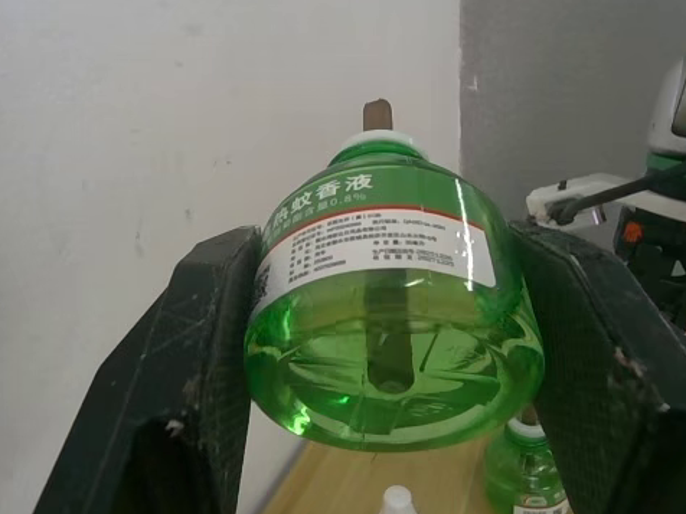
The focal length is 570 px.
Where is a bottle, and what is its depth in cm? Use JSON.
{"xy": [391, 333], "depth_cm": 7.0}
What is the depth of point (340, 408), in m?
0.081
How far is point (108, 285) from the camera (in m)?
0.202
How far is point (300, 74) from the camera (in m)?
0.320
